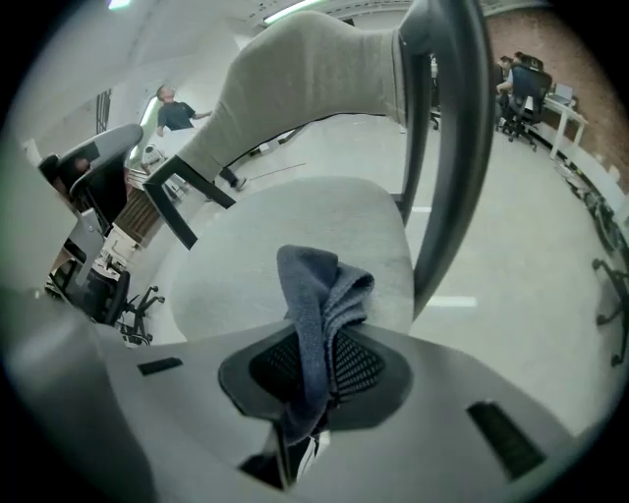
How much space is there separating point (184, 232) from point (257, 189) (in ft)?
4.689

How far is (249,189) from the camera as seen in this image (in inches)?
63.50

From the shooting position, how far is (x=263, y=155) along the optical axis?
2340 mm

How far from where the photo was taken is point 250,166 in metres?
2.234

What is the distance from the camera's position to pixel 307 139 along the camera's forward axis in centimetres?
206.6

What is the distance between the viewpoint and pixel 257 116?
27.4 centimetres

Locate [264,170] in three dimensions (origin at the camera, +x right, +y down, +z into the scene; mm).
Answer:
(-746, -1044, 1806)

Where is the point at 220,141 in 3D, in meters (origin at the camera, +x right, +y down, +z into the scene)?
(-0.253, -0.268, 0.286)

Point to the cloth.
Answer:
(320, 304)

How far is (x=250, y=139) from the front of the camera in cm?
31.0

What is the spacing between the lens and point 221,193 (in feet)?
1.165

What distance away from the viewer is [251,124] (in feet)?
0.937

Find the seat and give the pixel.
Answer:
[263,232]

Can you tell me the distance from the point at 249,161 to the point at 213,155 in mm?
2847

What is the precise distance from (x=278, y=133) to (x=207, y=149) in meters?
0.185

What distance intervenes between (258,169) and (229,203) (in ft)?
6.402
